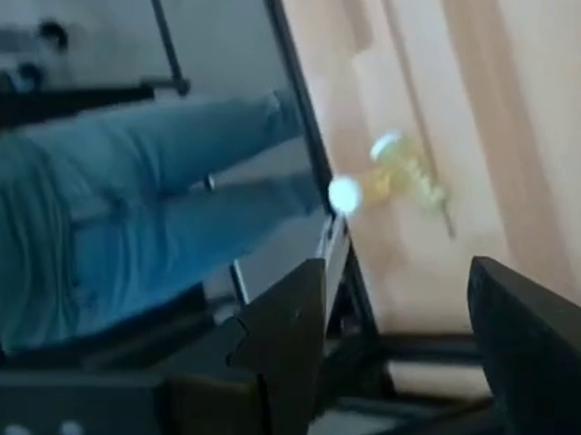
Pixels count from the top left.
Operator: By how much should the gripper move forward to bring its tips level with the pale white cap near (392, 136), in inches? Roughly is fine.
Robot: Around 10 inches forward.
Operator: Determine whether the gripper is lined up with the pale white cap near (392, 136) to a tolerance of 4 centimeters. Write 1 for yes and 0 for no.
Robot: 1
